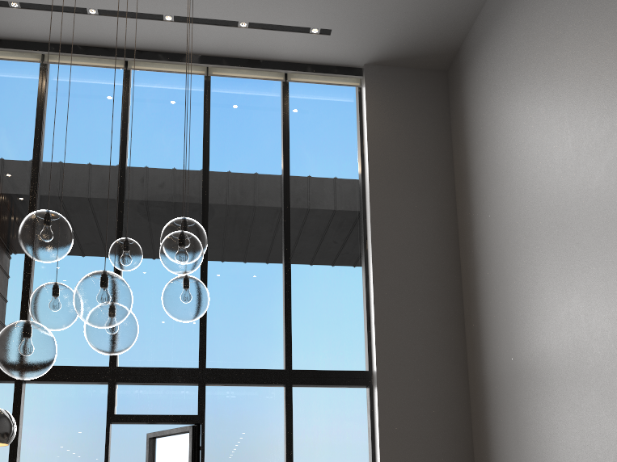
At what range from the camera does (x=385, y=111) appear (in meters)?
8.08

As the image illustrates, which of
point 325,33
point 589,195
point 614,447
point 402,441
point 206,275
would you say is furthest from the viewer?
point 325,33

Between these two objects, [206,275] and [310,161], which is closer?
[206,275]

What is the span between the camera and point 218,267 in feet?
24.2

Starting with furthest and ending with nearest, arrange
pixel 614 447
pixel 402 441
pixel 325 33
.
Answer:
pixel 325 33 → pixel 402 441 → pixel 614 447

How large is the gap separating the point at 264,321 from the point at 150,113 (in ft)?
8.53

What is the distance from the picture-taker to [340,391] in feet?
23.1

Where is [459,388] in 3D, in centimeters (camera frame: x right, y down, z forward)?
(152, 158, 697)

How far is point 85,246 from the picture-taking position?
723cm

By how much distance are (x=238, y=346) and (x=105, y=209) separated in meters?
1.97

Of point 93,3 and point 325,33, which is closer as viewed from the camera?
point 93,3

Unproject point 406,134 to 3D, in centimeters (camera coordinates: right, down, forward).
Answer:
(106, -103, 801)

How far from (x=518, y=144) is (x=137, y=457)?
19.8 metres

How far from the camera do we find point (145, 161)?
7704 millimetres

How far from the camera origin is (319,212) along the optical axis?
779 centimetres

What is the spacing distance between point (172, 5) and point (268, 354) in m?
3.54

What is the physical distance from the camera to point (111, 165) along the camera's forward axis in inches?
300

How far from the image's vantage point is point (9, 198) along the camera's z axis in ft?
24.0

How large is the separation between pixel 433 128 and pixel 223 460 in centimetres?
425

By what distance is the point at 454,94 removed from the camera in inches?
320

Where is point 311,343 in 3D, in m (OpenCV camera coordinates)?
(0.03, 1.15, 7.19)

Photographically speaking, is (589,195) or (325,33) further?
(325,33)

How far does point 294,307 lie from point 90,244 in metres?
2.17
